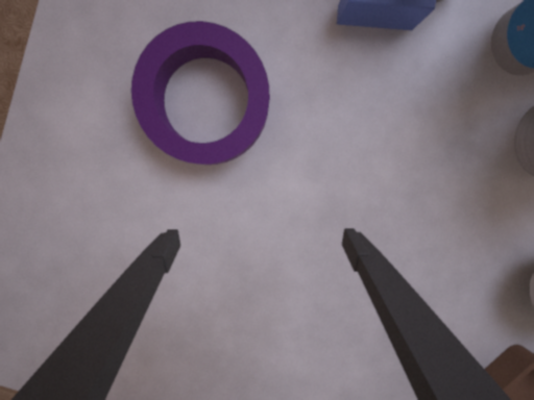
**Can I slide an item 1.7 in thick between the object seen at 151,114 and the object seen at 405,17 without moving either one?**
yes

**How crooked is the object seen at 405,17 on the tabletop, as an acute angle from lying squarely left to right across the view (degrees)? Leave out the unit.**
4

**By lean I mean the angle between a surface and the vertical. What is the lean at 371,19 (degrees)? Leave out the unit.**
0

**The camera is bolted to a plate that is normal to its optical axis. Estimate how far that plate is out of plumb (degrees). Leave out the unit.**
84

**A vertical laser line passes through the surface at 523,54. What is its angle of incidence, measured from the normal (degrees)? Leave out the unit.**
90

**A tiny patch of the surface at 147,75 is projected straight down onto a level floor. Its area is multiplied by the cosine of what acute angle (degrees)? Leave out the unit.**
0

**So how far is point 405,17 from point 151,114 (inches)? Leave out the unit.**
8.7

